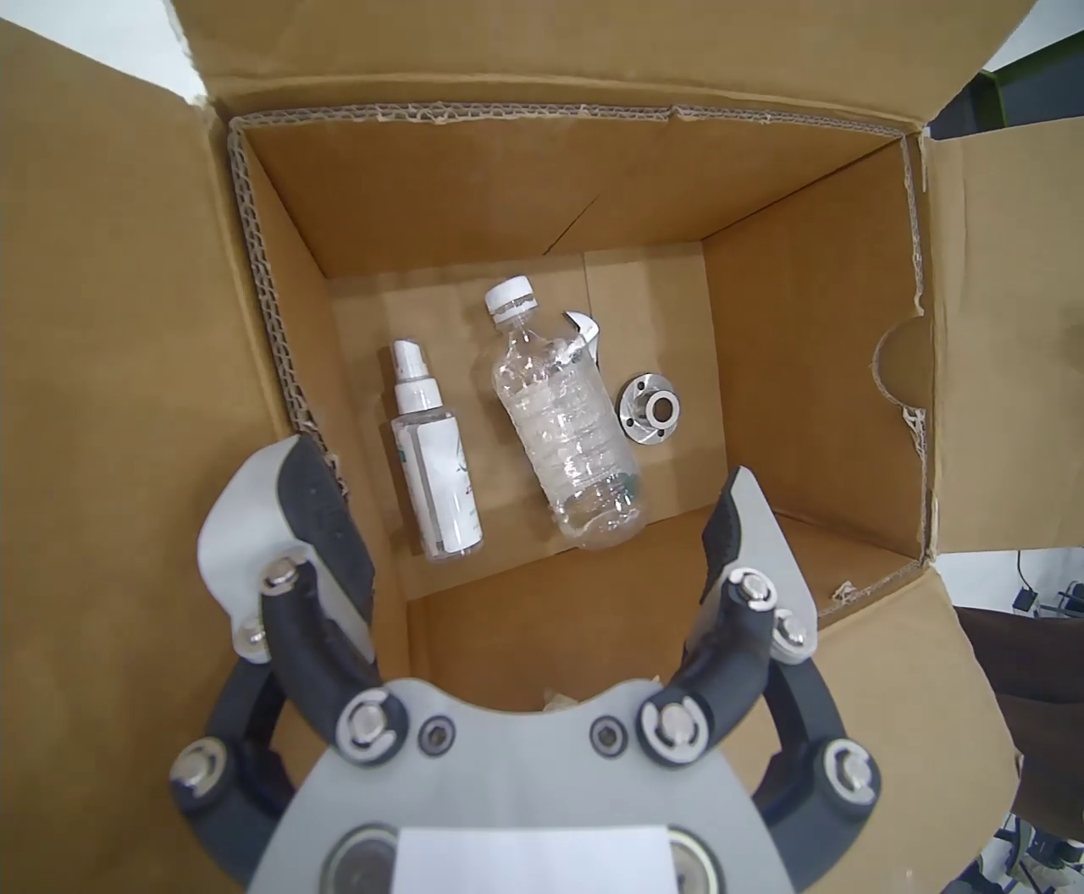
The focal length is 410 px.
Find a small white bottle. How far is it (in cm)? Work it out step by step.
Location: (427, 429)
Edges: (402, 340), (458, 556)
Size in pixels = sqrt((458 - 402)^2 + (556 - 340)^2) = 223 px
Real size ≈ 13.5 cm
Depth = focal length * real size / size in pixels = 410 * 13.5 / 223 = 24.8 cm
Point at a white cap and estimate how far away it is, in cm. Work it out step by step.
Location: (506, 293)
Edges: (487, 307), (532, 289)
Size in pixels = sqrt((532 - 487)^2 + (307 - 289)^2) = 48 px
Real size ≈ 2.9 cm
Depth = focal length * real size / size in pixels = 410 * 2.9 / 48 = 24.8 cm
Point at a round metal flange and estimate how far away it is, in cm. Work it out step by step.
Location: (649, 408)
Edges: (649, 373), (649, 444)
Size in pixels = 444 - 373 = 71 px
Real size ≈ 5.4 cm
Depth = focal length * real size / size in pixels = 410 * 5.4 / 71 = 31.2 cm
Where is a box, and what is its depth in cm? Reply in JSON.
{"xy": [856, 302], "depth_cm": 22.4}
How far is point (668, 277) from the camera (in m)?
0.306
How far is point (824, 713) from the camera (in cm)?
7.1
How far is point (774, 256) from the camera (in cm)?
26.3
